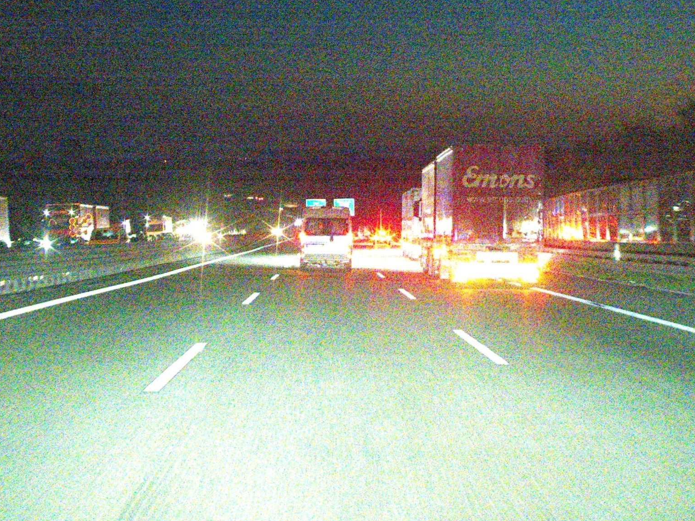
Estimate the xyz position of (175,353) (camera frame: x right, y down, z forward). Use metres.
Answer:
(-2.15, 1.16, 19.50)

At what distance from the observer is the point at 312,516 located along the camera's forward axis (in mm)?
8529

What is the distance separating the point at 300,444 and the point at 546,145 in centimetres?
3159

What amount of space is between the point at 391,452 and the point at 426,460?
35 centimetres

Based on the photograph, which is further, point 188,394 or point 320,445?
point 188,394

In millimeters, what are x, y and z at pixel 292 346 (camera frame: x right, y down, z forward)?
(-737, 1147, 20903)

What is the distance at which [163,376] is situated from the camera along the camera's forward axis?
16.5 m

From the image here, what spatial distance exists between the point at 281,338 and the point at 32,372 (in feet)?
21.3

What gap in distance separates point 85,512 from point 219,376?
804 centimetres

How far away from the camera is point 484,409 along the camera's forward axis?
1371 centimetres

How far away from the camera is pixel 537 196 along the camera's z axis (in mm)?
42100

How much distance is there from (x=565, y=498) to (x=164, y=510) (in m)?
2.35

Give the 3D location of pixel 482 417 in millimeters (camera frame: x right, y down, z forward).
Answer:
(1143, 1315, 13167)

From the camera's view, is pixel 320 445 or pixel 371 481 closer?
pixel 371 481

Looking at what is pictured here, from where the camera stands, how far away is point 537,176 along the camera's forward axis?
42.1 m

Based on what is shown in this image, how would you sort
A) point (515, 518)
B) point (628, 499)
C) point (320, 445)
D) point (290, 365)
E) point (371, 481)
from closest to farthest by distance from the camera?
point (515, 518) → point (628, 499) → point (371, 481) → point (320, 445) → point (290, 365)

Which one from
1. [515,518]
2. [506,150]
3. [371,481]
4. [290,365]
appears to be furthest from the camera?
[506,150]

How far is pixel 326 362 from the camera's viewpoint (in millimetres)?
18344

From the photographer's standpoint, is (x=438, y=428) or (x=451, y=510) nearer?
(x=451, y=510)

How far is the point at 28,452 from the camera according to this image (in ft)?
35.9

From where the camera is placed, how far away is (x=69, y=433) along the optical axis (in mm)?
11754

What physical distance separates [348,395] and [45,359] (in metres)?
4.88

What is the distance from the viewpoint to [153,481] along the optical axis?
9.61 m
